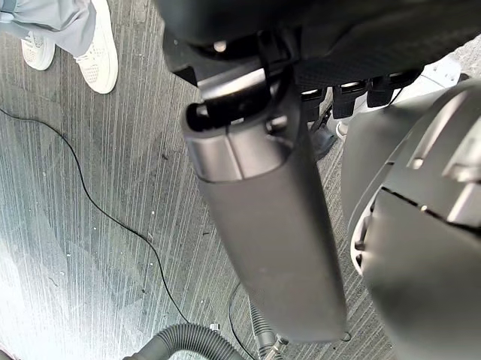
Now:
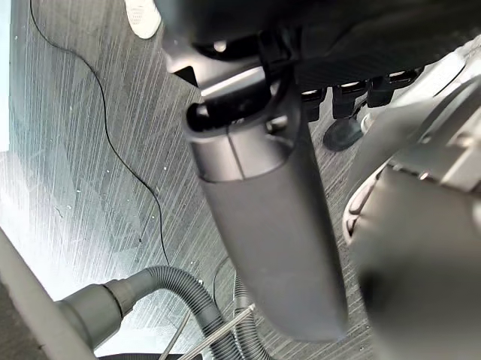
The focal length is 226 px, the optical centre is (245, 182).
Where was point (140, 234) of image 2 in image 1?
[142, 284]
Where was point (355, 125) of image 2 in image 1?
[325, 133]
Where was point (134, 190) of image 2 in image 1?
[126, 241]
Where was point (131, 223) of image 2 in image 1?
[130, 276]
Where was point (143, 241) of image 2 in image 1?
[146, 291]
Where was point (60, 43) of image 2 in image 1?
[20, 113]
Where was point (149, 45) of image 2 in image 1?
[111, 99]
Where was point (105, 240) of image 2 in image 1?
[107, 299]
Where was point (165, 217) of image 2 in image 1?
[164, 261]
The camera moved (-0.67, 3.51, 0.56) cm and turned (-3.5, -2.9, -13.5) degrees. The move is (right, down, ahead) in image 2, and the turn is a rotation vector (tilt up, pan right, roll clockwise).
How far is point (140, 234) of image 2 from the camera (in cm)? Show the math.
Same point in image 1: (142, 284)
Lens distortion: small
Corrected for the turn = (142, 284) rotated by (3.5, 2.9, 13.5) degrees = (139, 242)
Disparity in y = 242 - 234 = 8 px, too small to triangulate
Estimated depth ≈ 94.0 cm
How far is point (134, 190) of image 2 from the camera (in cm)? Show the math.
Same point in image 1: (126, 241)
Lens distortion: small
Corrected for the turn = (126, 241) rotated by (3.5, 2.9, 13.5) degrees = (133, 198)
Disparity in y = 198 - 190 = 8 px, too small to triangulate
Estimated depth ≈ 89.2 cm
